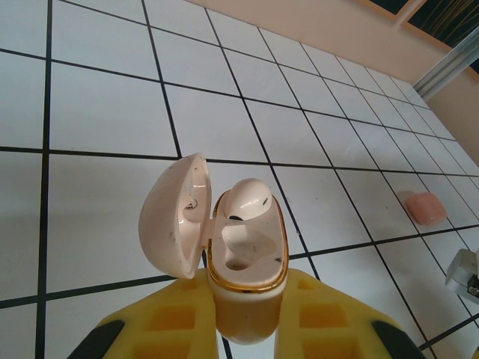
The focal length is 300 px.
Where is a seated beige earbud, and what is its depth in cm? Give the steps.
Pixel: (248, 201)
Edge pixels: (227, 199), (271, 199)
Span in the image = 271 - 227 = 44 px
Physical span ~ 1.5 cm
Distance from the camera = focal length * physical span / span in the image = 300 * 1.5 / 44 = 10.2 cm
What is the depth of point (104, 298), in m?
0.171
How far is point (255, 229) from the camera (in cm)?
9.0
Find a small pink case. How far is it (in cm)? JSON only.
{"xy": [426, 209], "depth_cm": 38.1}
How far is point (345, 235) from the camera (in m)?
0.304
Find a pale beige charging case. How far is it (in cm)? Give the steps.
Pixel: (247, 250)
Edge pixels: (160, 177), (281, 298)
Span in the image = sqrt((281 - 160)**2 + (298 - 177)**2) = 171 px
Physical span ~ 4.6 cm
Distance from the camera = focal length * physical span / span in the image = 300 * 4.6 / 171 = 8.1 cm
